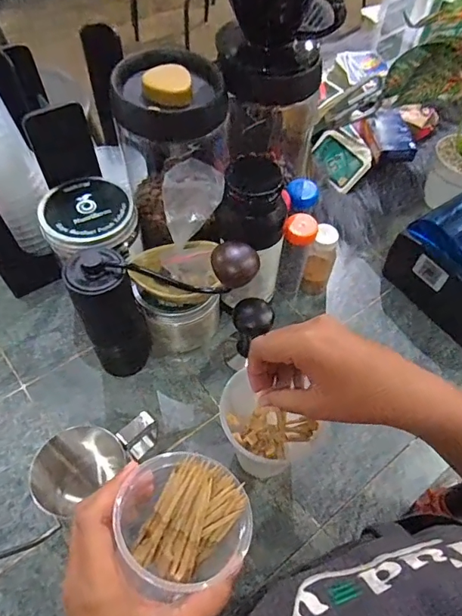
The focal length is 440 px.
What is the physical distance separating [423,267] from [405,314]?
62 millimetres

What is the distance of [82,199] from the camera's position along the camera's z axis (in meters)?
0.449

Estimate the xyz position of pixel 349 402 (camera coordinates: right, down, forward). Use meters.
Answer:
(0.081, 0.064, 0.291)

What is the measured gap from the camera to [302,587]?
0.237 meters

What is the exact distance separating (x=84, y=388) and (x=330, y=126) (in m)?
0.487

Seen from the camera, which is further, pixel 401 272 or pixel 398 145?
pixel 398 145

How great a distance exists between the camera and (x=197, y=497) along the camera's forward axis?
1.004 ft

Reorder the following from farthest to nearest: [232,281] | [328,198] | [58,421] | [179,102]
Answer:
[328,198] > [58,421] > [179,102] > [232,281]

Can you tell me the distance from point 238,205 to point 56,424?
11.09 inches

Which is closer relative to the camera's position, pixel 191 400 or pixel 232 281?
pixel 232 281

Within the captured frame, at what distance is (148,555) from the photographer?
12.43 inches

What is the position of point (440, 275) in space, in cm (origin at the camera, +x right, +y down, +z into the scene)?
(23.6, -3.6, 48.7)

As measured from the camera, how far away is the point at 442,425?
0.273 meters

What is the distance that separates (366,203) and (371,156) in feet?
0.233

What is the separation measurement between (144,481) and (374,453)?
0.243m

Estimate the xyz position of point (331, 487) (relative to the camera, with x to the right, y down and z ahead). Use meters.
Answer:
(0.100, 0.178, 0.420)

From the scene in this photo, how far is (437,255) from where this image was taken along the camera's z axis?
482 millimetres

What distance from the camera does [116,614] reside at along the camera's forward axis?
0.242 m

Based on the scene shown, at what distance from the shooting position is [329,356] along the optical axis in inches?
11.29

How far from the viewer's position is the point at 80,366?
0.487 metres

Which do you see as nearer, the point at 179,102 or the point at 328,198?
the point at 179,102

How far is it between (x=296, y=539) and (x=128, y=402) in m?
0.216

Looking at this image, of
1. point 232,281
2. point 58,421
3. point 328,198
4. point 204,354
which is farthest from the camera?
point 328,198
